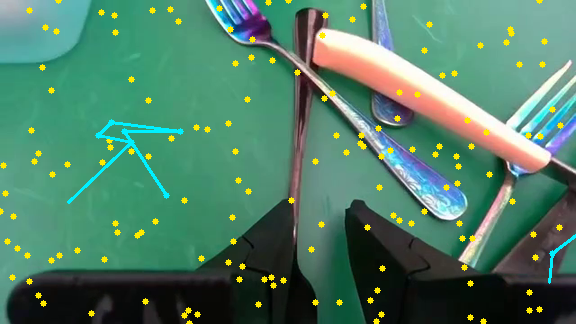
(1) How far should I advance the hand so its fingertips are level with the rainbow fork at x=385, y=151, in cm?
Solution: 2.2 centimetres
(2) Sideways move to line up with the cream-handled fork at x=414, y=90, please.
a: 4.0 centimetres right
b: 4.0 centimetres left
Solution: a
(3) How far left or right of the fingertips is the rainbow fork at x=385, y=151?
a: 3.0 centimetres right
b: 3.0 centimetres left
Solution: a
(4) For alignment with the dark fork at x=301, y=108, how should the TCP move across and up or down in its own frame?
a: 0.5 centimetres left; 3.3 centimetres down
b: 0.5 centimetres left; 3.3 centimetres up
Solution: b
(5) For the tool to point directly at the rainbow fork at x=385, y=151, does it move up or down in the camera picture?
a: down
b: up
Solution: b
